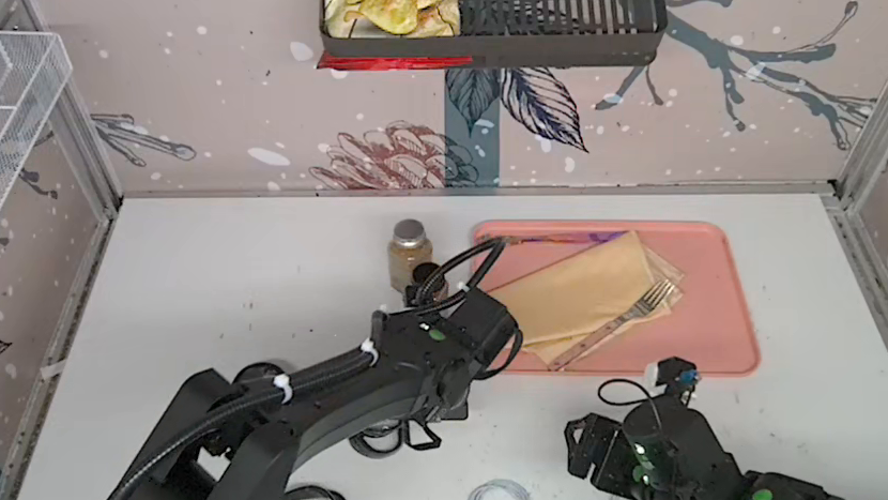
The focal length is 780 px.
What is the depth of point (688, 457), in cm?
62.9
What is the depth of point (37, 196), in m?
1.093
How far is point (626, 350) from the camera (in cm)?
105.6
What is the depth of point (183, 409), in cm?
51.9
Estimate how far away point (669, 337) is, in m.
1.060
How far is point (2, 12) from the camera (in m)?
0.954
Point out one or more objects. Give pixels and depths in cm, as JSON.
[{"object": "pink handled fork", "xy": [663, 291], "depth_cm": 107.6}]
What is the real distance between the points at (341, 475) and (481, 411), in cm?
19.6
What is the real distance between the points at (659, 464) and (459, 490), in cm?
32.9
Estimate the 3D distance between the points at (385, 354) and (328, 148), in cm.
63.6
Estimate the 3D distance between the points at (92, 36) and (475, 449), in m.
0.752
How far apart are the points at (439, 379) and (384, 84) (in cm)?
59.1
